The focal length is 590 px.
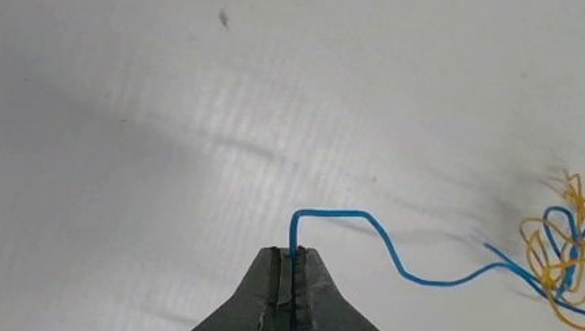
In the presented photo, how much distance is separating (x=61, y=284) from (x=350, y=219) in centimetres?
12.1

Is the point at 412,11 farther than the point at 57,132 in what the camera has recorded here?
Yes

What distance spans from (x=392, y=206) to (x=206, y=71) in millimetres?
99

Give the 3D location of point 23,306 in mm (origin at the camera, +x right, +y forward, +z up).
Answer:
(-104, 222, -55)

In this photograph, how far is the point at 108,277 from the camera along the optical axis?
0.228 meters

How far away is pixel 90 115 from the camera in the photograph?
21.8cm

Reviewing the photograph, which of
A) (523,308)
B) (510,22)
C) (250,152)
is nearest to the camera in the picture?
(250,152)

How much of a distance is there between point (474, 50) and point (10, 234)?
20.6 centimetres

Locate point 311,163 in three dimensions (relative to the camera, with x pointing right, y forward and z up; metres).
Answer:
(0.008, 0.244, 0.000)

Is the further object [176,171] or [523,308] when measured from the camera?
[523,308]

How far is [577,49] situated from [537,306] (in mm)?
128

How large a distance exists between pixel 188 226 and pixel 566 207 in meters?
0.185

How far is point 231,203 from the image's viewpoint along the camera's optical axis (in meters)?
0.237

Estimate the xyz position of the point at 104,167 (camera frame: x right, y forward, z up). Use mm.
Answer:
(-72, 222, -1)

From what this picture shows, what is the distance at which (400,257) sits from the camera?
0.262m

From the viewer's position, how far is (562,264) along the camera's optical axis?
0.949ft

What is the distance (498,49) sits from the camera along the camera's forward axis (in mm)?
262

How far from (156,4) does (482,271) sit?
0.619 ft

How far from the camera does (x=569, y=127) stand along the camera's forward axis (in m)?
0.279

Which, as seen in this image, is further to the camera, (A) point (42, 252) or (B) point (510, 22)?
(B) point (510, 22)

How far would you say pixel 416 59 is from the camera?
251 millimetres

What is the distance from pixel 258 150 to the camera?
0.237 m

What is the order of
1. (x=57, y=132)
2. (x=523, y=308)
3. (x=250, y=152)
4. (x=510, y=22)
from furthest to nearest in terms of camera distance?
(x=523, y=308) > (x=510, y=22) > (x=250, y=152) > (x=57, y=132)
